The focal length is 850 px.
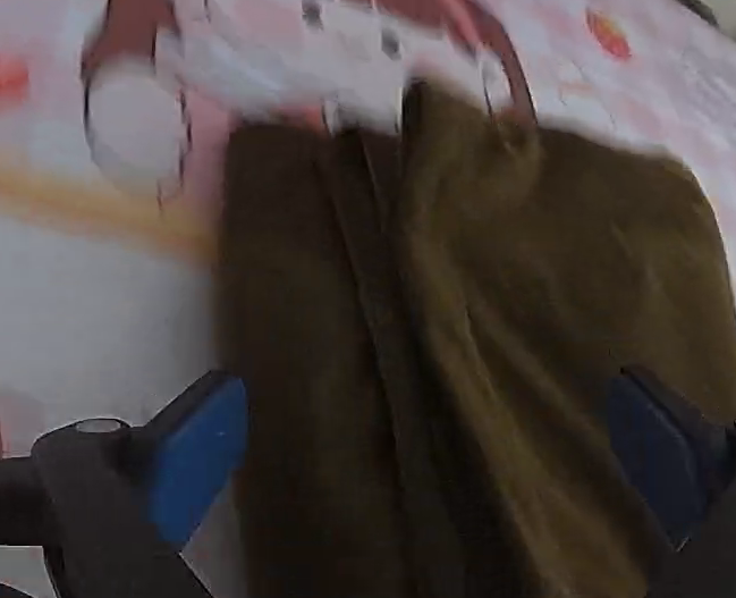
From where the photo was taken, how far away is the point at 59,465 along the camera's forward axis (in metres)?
0.092

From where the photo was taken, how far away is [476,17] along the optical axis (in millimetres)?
382

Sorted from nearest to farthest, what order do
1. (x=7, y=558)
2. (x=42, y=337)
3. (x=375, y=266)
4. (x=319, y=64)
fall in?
(x=7, y=558) → (x=42, y=337) → (x=375, y=266) → (x=319, y=64)

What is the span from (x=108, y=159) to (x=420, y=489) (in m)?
0.122

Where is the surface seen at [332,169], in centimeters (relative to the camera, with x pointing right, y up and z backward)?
(-1.0, 3.8, -24.7)

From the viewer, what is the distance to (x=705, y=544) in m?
0.075

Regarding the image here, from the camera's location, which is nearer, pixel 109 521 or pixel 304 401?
pixel 109 521

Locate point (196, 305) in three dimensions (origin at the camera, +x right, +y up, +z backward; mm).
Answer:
(-45, -2, -223)

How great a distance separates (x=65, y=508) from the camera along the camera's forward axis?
0.274 ft

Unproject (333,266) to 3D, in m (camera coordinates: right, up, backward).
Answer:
(-0.009, 0.009, -0.229)

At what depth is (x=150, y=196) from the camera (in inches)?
9.09

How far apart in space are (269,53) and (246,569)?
17.6cm

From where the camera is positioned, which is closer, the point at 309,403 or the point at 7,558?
the point at 7,558

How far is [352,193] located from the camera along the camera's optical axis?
243 millimetres

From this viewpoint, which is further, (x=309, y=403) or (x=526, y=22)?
(x=526, y=22)

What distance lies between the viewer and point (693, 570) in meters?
0.071

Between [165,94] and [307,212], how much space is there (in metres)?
0.060

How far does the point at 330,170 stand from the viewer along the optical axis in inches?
9.71

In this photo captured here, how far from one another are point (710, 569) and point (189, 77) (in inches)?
9.00

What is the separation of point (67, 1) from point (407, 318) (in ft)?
0.473

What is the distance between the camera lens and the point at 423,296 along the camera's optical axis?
22.3cm

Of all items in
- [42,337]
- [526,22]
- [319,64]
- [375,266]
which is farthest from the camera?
[526,22]

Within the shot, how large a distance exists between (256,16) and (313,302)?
127 mm
